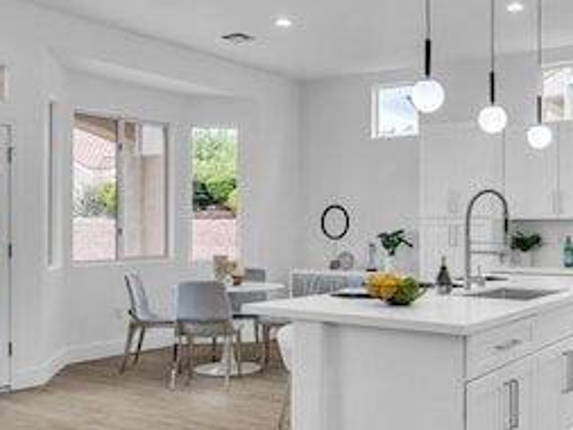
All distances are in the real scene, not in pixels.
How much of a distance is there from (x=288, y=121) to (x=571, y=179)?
3499 mm

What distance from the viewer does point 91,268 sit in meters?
7.19

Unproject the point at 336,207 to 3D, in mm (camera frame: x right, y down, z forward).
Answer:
(593, -81, 8281)

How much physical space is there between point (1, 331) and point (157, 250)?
2362 millimetres

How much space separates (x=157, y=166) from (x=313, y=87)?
80.1 inches

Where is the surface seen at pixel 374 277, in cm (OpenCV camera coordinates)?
(38, 26, 300)

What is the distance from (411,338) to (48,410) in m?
3.27

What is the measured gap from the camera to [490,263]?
6.38m

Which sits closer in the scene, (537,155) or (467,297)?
(467,297)

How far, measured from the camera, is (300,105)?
8.65 m

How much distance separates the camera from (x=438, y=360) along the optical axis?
2.54m

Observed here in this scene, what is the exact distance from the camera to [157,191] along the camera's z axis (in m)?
7.89

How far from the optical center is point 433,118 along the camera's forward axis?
7.64 m

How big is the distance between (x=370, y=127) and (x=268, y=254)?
180 cm

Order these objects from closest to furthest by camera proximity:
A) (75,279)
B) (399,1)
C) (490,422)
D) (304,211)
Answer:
(490,422) < (399,1) < (75,279) < (304,211)

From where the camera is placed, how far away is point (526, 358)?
9.86ft

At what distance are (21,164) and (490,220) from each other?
12.9 ft

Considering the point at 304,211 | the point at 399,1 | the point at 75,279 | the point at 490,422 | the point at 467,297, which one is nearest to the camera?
the point at 490,422

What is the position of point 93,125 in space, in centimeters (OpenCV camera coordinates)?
(-182, -85, 742)

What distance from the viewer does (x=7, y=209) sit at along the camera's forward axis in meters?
5.74

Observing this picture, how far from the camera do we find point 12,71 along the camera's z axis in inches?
228

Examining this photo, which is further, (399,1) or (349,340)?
(399,1)

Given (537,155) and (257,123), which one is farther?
(257,123)
